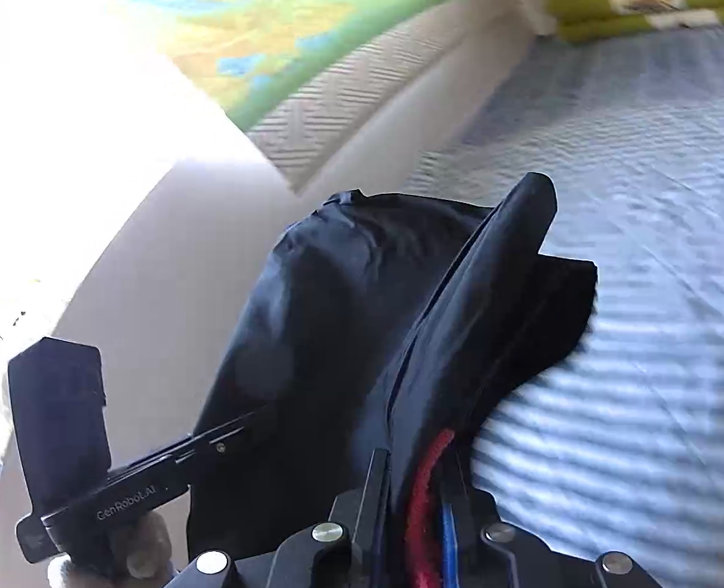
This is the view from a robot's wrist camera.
What is the depth value of the point at (677, 146)?
360 millimetres
Can you estimate how far the point at (406, 100) is from the point at (706, 412)?
824 millimetres
How far does the camera sit from the point at (227, 175)?
586 millimetres
